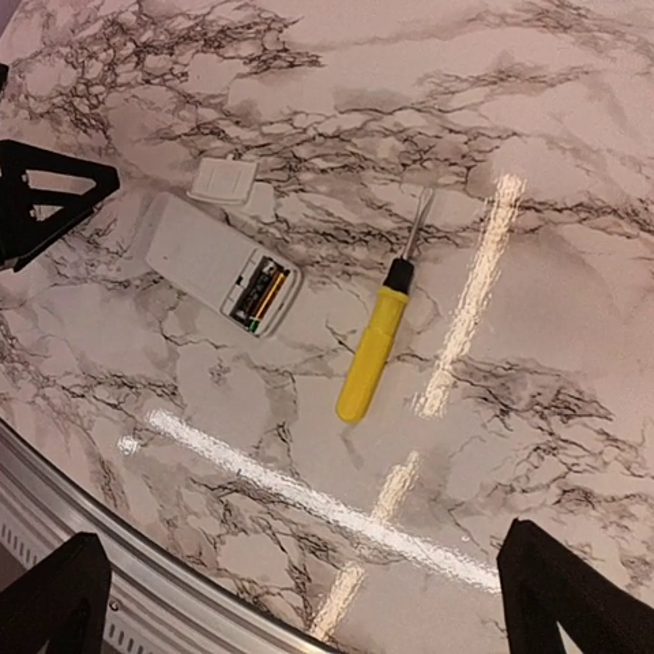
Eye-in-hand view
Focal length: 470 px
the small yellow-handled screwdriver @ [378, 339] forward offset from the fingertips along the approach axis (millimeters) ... 171
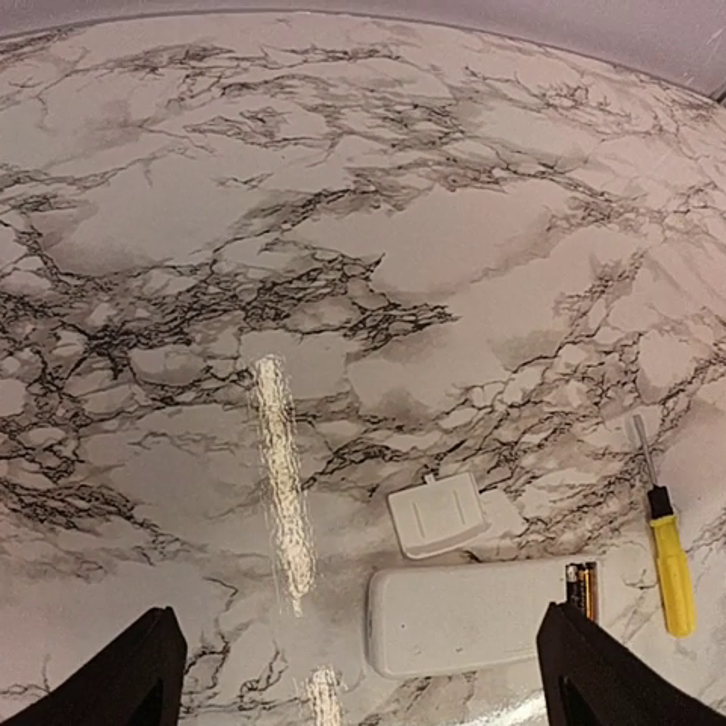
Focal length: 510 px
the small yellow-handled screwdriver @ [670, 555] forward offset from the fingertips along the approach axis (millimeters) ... 128
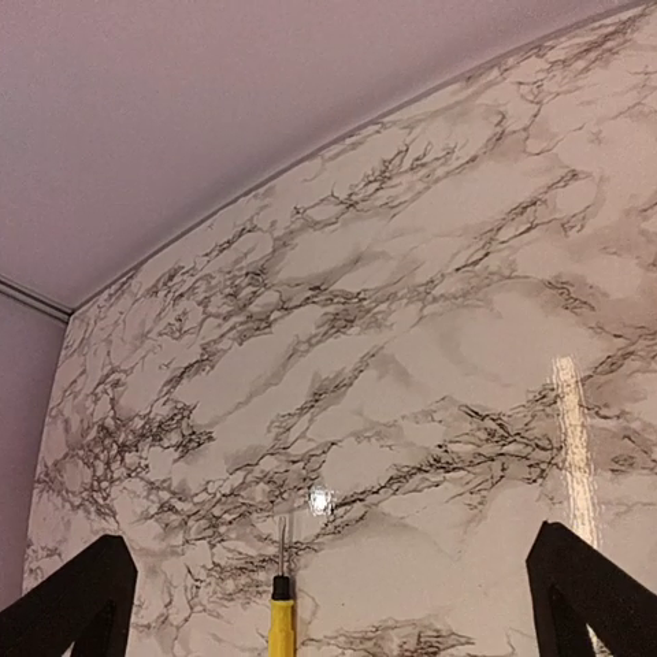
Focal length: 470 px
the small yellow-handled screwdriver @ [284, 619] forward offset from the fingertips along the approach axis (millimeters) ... 115
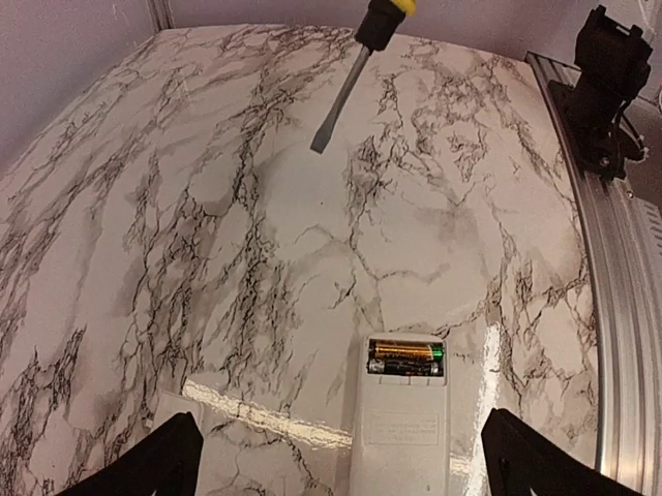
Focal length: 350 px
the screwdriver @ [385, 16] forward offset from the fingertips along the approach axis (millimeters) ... 69
